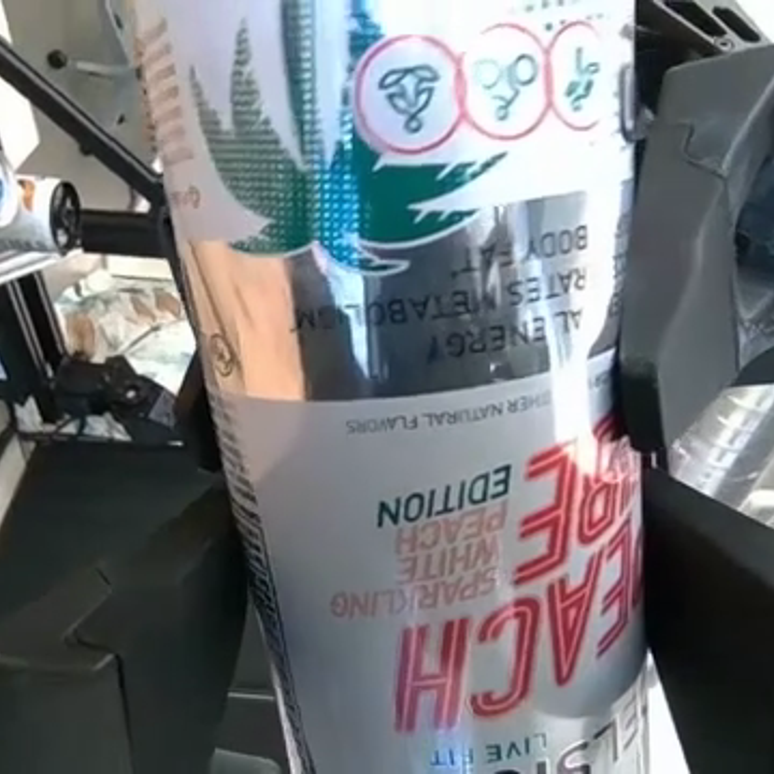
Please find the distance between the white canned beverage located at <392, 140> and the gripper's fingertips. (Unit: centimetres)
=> 6.3
